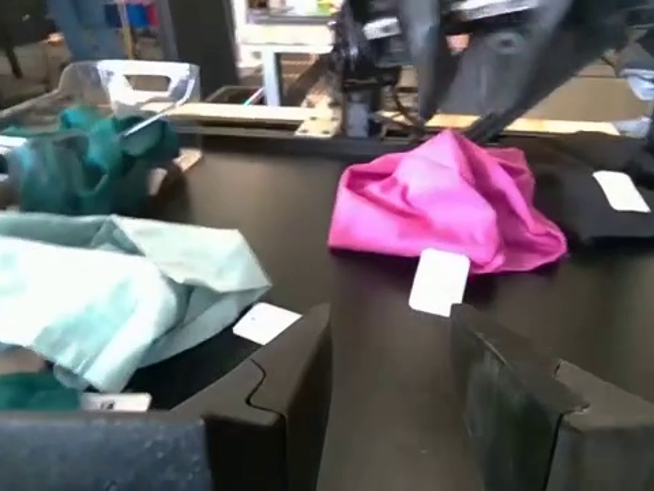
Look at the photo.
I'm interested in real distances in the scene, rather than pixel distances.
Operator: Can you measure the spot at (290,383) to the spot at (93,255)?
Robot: about 0.251 m
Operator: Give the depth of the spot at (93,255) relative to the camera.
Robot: about 0.277 m
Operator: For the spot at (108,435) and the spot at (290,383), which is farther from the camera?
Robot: the spot at (290,383)
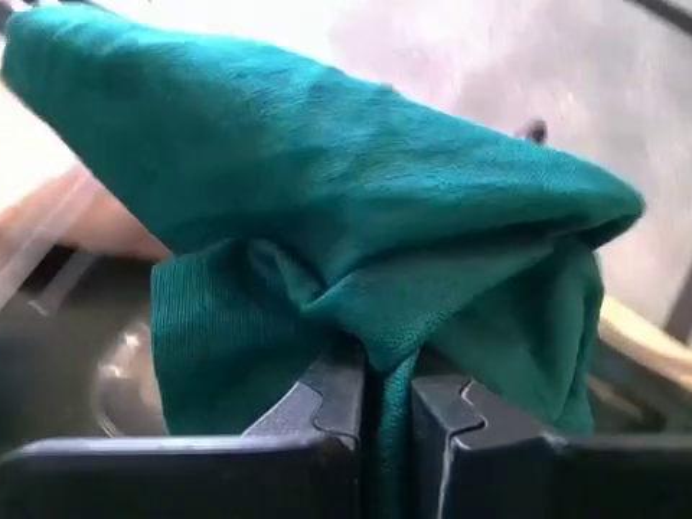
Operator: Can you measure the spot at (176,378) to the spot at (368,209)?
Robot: about 0.062 m
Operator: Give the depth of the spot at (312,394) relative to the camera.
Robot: about 0.069 m
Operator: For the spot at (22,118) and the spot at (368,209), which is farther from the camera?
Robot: the spot at (22,118)
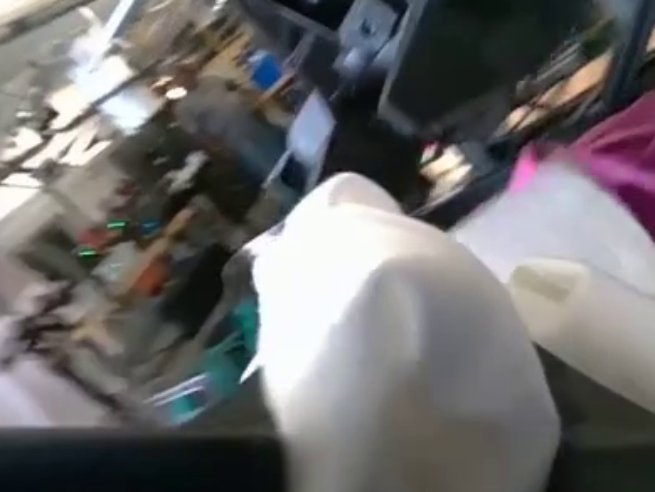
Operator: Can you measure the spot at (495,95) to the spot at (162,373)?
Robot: about 4.106 m
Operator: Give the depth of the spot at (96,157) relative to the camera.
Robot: about 4.187 m
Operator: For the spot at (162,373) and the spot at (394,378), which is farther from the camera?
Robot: the spot at (162,373)
